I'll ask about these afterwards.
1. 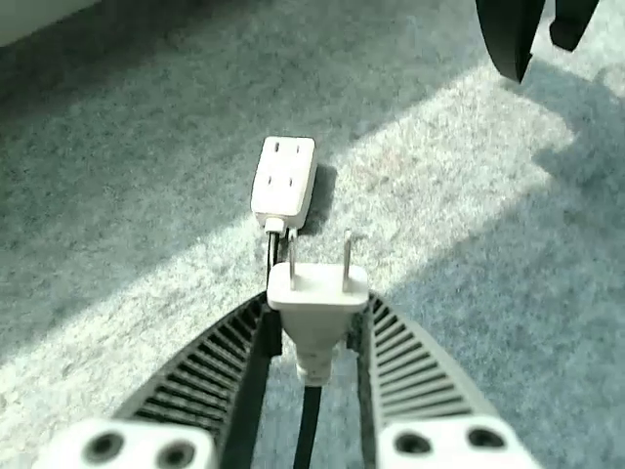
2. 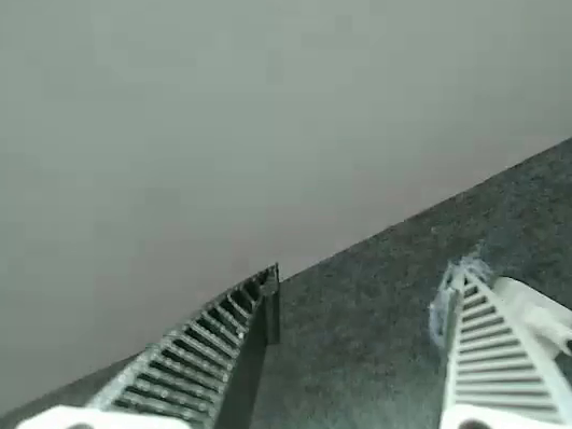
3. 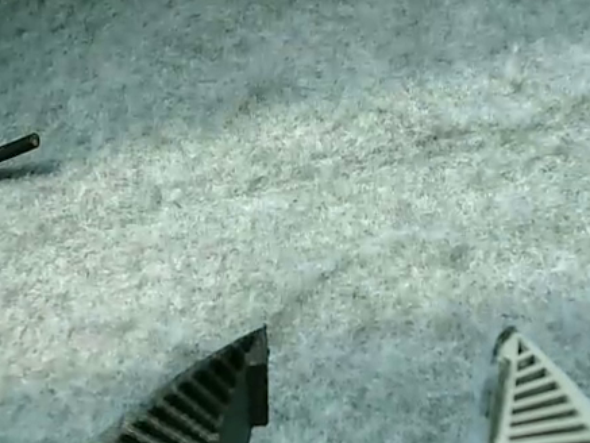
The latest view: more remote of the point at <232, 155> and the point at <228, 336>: point at <232, 155>
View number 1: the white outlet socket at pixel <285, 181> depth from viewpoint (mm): 241
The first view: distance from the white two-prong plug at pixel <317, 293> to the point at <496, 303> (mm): 136
